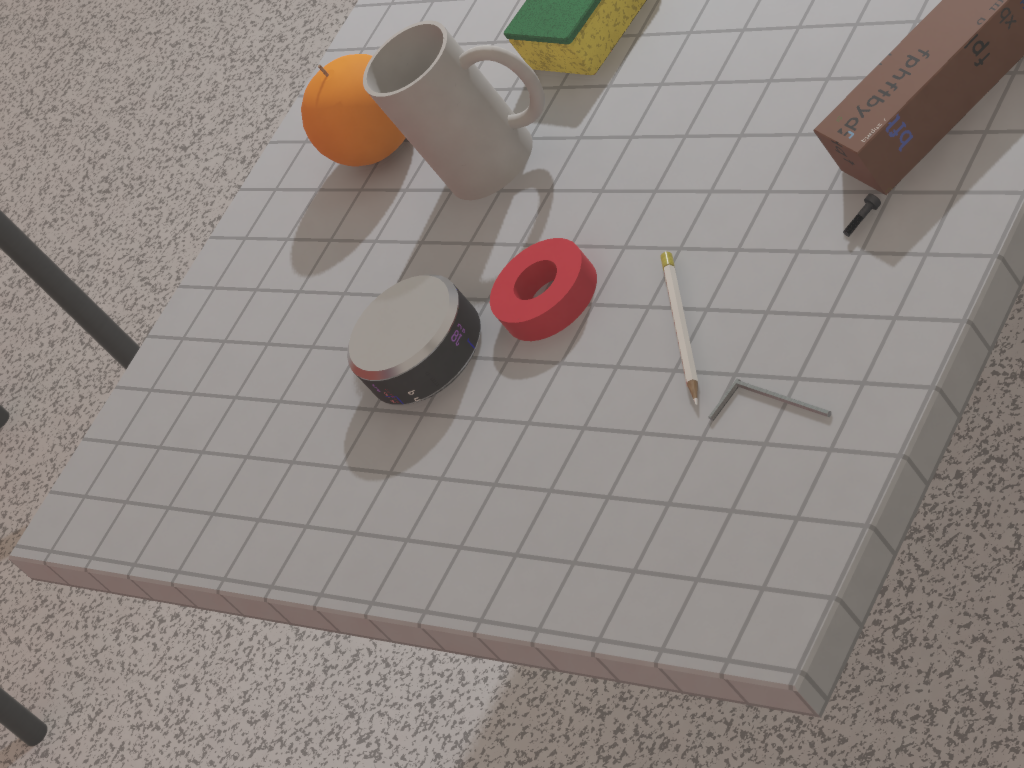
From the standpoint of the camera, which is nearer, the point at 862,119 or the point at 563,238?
the point at 862,119

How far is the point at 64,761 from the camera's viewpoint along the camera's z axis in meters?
2.669

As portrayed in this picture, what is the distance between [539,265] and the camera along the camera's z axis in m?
1.674

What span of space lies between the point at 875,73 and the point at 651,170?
18.6 centimetres

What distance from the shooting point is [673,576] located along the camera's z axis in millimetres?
1458

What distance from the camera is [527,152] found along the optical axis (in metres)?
1.781

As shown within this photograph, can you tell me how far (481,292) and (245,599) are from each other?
250 mm

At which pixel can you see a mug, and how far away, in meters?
(454,107), 1.733 meters

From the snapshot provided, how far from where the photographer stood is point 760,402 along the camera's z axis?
1.506 metres

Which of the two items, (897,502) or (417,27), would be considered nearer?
(897,502)

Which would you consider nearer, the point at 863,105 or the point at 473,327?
the point at 863,105

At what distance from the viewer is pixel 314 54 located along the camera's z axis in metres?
3.264

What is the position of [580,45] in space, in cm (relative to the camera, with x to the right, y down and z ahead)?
(4.6, -22.8, 178.4)

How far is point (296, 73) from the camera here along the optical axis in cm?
326.0

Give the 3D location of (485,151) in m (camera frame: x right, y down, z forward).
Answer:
(-0.018, -0.154, 1.758)

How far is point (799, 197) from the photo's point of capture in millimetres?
1600

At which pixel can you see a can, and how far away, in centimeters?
(414,339), 166.5 centimeters

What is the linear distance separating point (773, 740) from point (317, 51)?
54.23 inches

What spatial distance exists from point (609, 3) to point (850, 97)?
27.8 cm
